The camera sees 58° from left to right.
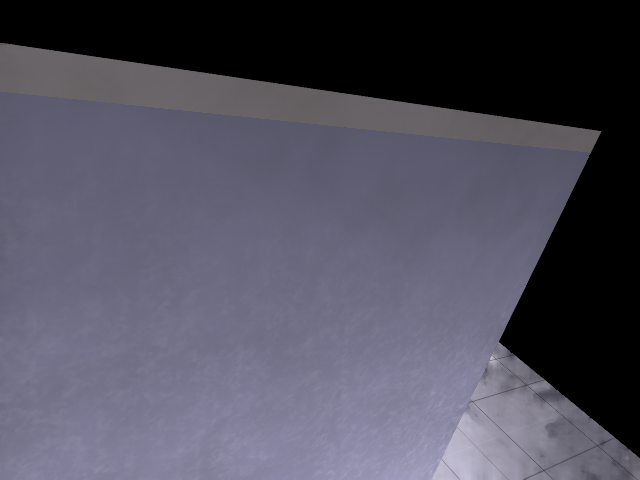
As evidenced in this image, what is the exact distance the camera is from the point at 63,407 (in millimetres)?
1704

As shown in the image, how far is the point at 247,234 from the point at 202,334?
1.219 feet

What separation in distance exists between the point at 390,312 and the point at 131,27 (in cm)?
140.5

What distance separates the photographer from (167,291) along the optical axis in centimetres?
169.8

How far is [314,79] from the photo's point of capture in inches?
69.20

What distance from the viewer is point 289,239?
6.086ft

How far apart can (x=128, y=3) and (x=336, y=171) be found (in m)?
1.045

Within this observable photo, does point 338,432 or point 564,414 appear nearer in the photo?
point 338,432

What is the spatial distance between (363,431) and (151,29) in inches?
76.50

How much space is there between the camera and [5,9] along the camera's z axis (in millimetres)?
1460

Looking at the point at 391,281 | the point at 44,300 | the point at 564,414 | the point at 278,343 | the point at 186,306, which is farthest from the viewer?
the point at 564,414

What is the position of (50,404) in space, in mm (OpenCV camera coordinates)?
(-779, 475, 1674)

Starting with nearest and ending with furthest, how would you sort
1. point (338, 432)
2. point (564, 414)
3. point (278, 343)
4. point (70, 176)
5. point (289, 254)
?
point (70, 176), point (289, 254), point (278, 343), point (338, 432), point (564, 414)

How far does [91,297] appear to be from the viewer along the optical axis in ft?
5.152

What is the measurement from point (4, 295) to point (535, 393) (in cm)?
513.8

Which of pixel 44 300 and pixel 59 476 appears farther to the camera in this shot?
pixel 59 476

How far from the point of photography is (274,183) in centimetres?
171.1

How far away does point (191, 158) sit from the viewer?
1.524 metres

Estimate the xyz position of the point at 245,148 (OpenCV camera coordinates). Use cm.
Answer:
(-20.6, -25.2, 159.8)

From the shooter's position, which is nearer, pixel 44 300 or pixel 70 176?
pixel 70 176

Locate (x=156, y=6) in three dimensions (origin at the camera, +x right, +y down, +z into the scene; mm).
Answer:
(-637, -910, 2256)

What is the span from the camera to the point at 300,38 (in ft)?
8.498

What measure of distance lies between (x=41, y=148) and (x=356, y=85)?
977mm
